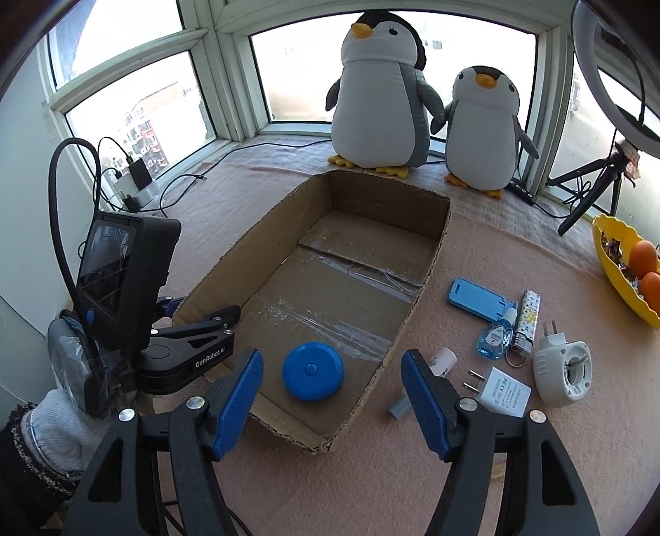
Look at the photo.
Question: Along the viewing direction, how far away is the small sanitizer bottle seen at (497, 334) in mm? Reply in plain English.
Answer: Seen from the camera, the small sanitizer bottle seen at (497, 334) lies at a depth of 191 mm.

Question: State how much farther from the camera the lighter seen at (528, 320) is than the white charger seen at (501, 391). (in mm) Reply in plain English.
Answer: Relative to the white charger seen at (501, 391), the lighter seen at (528, 320) is further back by 40 mm.

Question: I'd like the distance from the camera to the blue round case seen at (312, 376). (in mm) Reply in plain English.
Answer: Looking through the camera, the blue round case seen at (312, 376) is about 189 mm away.

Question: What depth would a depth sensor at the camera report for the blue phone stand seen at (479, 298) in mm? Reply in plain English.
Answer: The blue phone stand seen at (479, 298) is at a depth of 230 mm.

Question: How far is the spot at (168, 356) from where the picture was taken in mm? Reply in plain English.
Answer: From the viewpoint of this photo, the spot at (168, 356) is 127 mm away.

